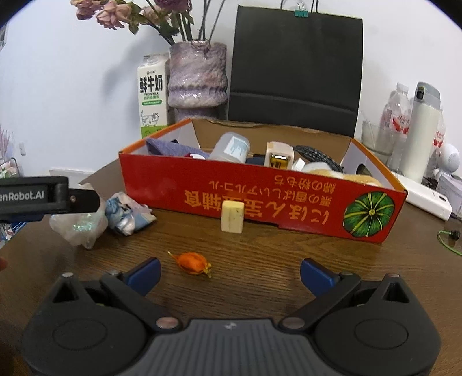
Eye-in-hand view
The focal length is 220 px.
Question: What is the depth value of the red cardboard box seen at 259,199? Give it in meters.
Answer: 0.213 meters

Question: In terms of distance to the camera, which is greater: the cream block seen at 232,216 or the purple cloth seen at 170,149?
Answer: The purple cloth

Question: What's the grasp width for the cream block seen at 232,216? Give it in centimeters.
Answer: 2.3 centimeters

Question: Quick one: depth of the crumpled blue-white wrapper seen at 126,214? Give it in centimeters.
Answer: 21.3 centimeters

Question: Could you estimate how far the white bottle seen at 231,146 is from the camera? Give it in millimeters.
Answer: 249 millimeters

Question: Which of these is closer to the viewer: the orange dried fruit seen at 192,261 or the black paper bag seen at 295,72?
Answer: The orange dried fruit

